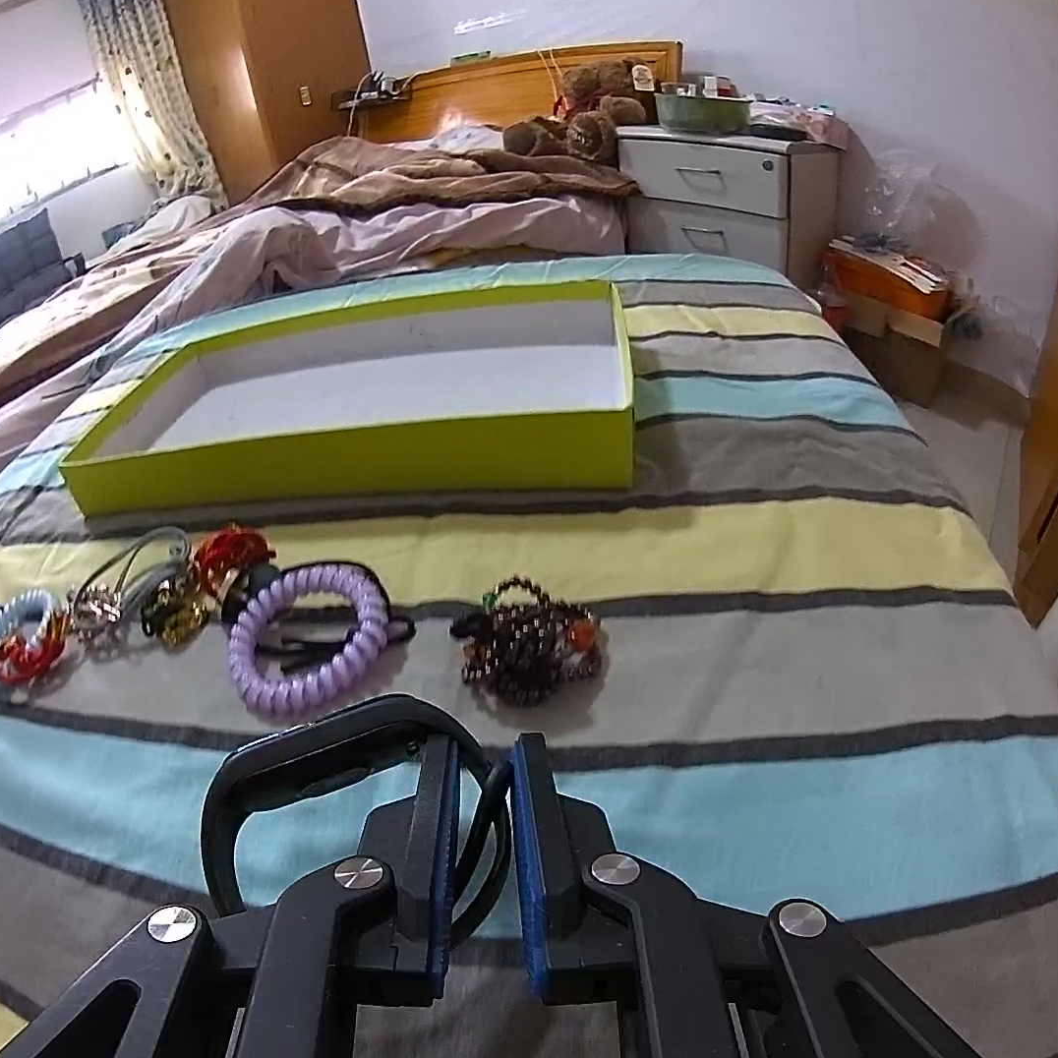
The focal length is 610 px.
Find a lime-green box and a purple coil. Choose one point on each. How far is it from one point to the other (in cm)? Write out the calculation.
Lime-green box: at (485, 387), depth ≈ 28.8 cm
Purple coil: at (299, 694), depth ≈ 16.9 cm
Difference in the image plane ≈ 14.4 cm
Depth difference = 28.8 - 16.9 = 11.9 cm
Total distance = √(difference in the image plane² + depth difference²) = √(14.4² + 11.9²) = 18.7 cm
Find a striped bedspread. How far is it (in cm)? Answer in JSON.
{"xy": [824, 707], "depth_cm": 14.5}
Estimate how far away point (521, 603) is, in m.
0.166
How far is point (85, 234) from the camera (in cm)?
200.4
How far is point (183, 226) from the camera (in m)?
2.051
